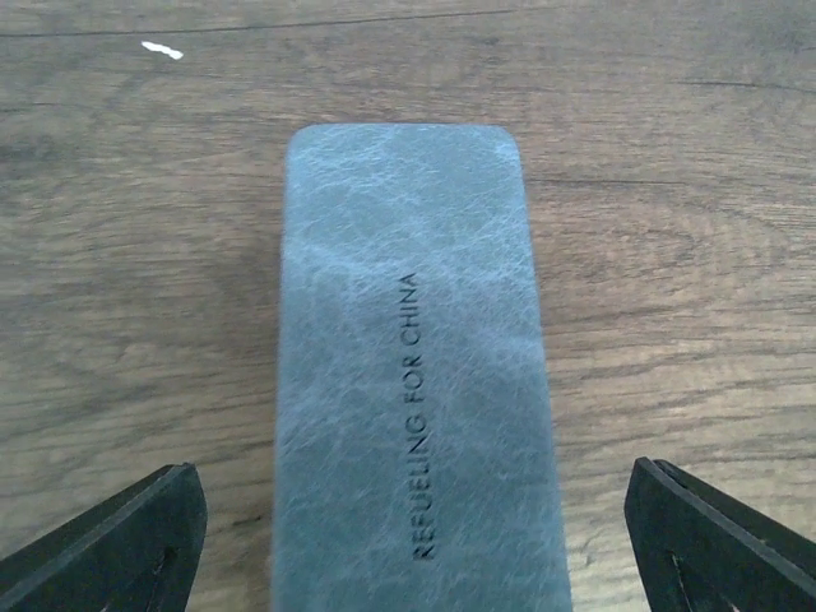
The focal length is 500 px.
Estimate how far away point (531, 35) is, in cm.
19.6
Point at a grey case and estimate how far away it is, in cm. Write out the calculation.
Location: (417, 504)
Edge pixels: (279, 367), (543, 367)
Span in pixels = 543 - 279 = 264 px
Physical span: about 6.4 cm
Distance from the camera = focal length * physical span / span in pixels = 500 * 6.4 / 264 = 12.1 cm
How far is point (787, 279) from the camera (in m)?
0.172
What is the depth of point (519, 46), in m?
0.194
